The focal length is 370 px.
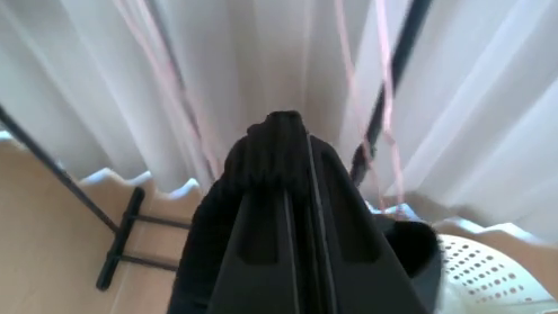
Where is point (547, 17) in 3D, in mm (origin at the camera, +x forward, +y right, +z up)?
(649, 463, 241)

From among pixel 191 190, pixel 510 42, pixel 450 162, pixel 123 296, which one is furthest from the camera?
pixel 191 190

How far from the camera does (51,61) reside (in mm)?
922

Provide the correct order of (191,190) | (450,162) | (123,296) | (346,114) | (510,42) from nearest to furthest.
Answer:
(510,42) < (346,114) < (450,162) < (123,296) < (191,190)

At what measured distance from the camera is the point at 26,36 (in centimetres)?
85.1

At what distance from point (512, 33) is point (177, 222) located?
1.21 m

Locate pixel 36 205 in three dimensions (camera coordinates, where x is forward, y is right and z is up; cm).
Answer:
(147.0, -99.9, -20.0)

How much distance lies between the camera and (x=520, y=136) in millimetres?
901

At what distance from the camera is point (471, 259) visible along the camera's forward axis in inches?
43.74

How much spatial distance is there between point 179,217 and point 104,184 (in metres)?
0.37

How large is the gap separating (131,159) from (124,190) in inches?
7.76

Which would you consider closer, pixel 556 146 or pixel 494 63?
pixel 494 63

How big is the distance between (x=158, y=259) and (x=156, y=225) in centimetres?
13.8

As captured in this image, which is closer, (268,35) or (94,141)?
(268,35)

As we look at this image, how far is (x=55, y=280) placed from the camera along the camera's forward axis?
1.31 metres

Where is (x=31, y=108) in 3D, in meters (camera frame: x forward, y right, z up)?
(1.165, -0.807, 0.158)

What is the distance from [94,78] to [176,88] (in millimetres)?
265

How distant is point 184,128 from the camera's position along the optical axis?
1.05 m

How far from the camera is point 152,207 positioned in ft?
4.80

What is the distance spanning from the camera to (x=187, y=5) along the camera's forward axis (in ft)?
2.36

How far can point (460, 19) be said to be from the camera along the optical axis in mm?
680

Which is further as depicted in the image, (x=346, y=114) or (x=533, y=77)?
(x=346, y=114)

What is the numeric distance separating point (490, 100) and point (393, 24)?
0.32 m
